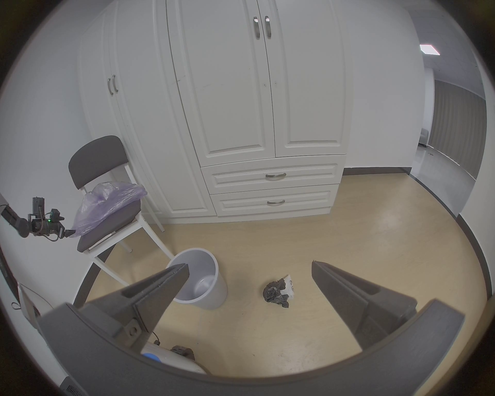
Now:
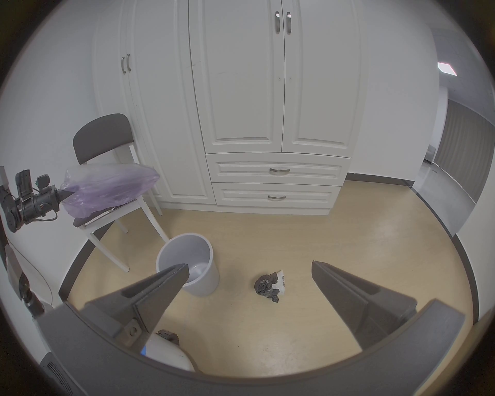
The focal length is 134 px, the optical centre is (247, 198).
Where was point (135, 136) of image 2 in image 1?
[129, 156]
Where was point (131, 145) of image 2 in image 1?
[127, 166]
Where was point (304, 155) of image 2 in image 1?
[298, 158]
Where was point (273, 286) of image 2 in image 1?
[282, 292]
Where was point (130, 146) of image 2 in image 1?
[125, 166]
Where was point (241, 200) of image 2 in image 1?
[241, 208]
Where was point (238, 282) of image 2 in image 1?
[247, 292]
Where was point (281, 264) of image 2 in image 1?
[288, 268]
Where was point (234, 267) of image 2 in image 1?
[241, 277]
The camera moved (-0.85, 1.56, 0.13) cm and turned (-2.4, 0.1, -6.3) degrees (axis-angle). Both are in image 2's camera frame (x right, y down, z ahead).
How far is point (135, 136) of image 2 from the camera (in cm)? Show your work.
In image 1: (129, 156)
Lens distortion: too large to triangulate
Depth: about 62.5 cm
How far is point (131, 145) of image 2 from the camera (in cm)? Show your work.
In image 1: (127, 166)
Lens distortion: too large to triangulate
Depth: about 61.9 cm
